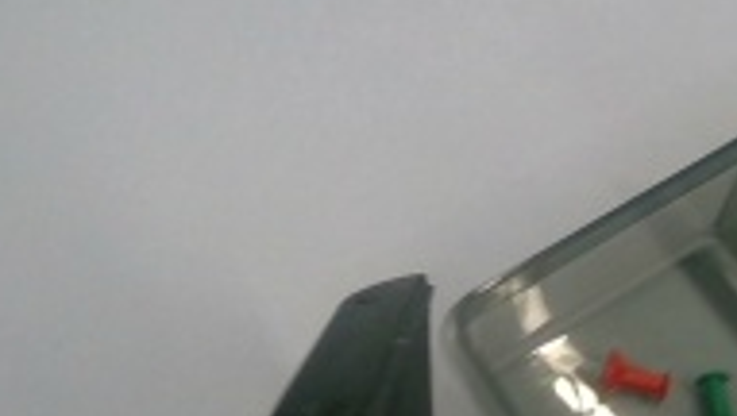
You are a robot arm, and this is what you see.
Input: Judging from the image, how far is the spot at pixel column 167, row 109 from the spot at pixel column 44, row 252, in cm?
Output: About 4.1 centimeters, straight-line.
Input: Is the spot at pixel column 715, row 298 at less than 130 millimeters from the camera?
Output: nope
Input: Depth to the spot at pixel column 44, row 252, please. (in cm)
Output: It's about 19.3 centimeters away.
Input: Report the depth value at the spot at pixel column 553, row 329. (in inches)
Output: Close to 6.6 inches.
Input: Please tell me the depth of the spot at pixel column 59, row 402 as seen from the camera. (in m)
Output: It's 0.177 meters away.
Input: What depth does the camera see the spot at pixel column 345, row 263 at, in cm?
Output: That's 18.3 centimeters.
